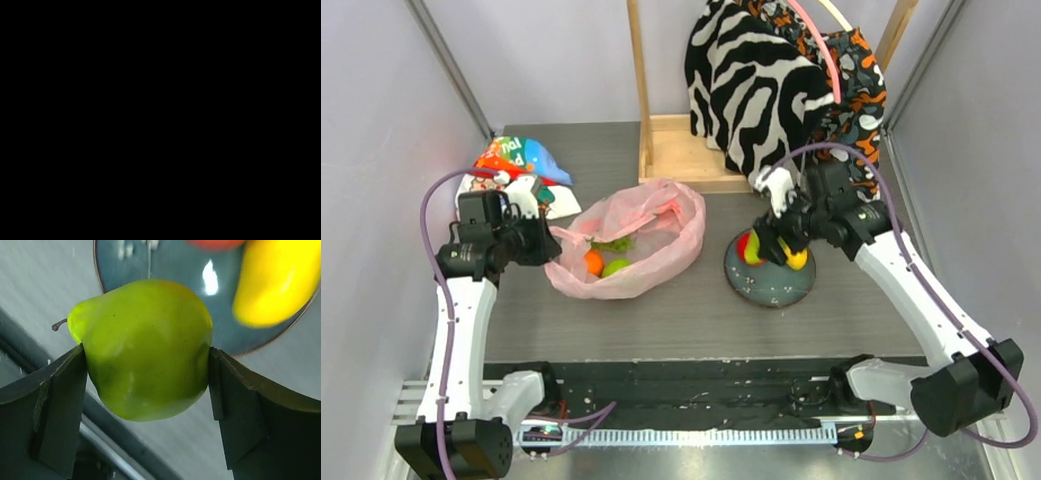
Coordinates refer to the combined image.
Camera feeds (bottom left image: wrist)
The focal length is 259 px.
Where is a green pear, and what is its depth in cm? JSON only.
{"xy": [143, 336], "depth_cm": 11.2}
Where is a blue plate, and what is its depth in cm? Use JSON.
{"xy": [136, 252], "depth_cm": 24.6}
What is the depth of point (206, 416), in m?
0.317
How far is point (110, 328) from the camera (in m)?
0.116
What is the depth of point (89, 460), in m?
0.325
